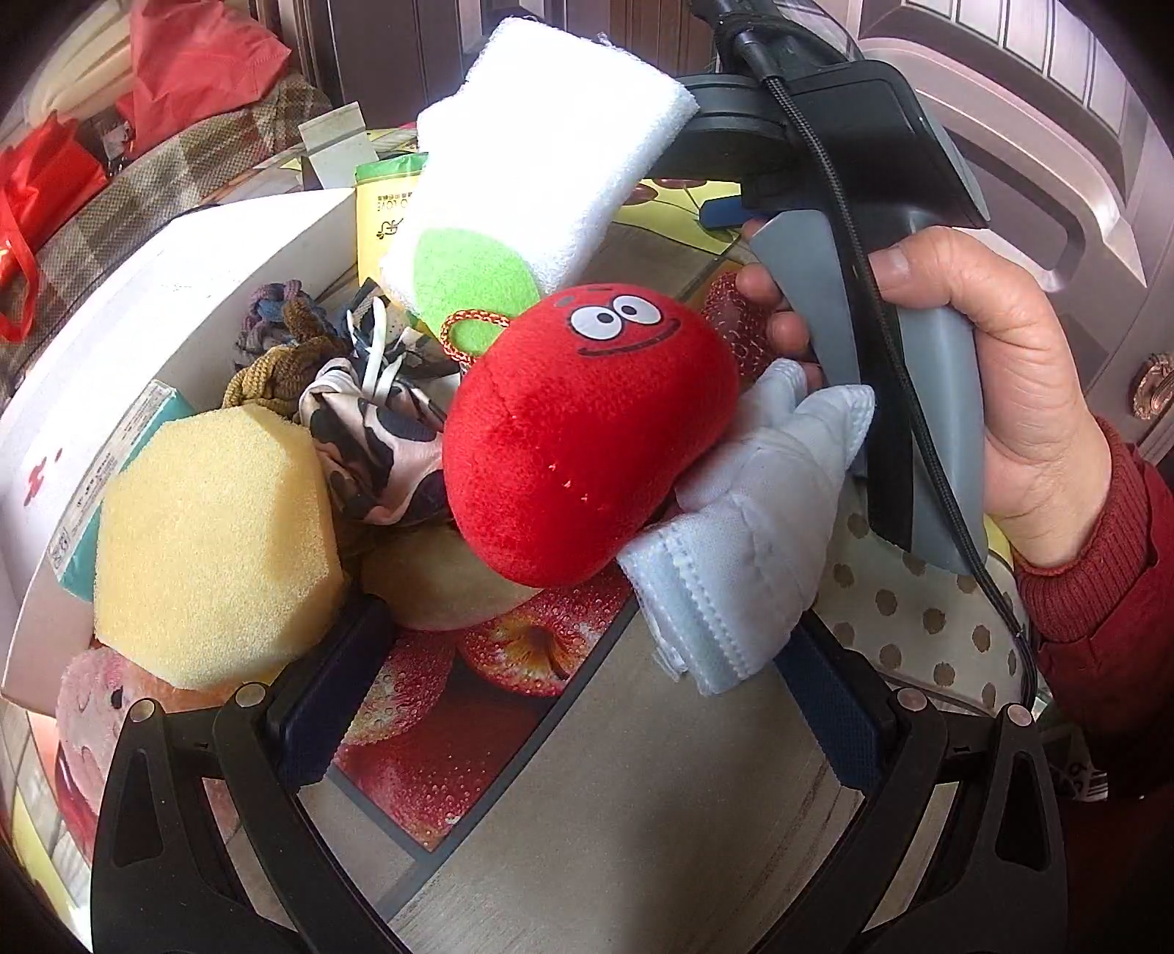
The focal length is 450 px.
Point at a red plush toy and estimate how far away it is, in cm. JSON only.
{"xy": [572, 428], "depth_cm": 7.1}
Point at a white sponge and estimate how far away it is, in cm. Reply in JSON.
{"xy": [560, 130], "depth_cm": 8.2}
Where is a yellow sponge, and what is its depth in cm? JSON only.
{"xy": [218, 581], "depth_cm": 6.3}
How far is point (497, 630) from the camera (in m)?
0.11
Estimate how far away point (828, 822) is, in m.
0.08
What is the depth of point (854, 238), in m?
0.08
